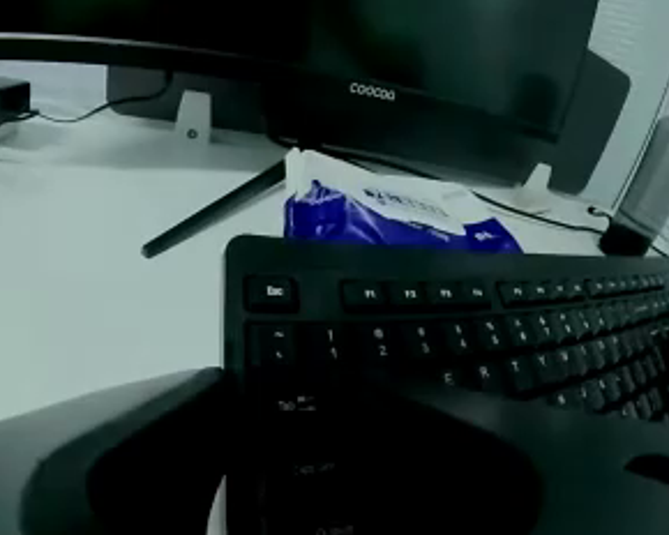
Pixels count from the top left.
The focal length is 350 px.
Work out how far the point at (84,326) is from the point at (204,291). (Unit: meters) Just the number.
0.068

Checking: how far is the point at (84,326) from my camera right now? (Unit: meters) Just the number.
0.147

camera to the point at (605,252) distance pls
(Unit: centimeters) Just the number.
43.7

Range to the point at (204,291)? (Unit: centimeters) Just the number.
19.2

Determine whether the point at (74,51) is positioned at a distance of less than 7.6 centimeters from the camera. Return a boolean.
false

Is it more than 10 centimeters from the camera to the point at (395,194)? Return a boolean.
true

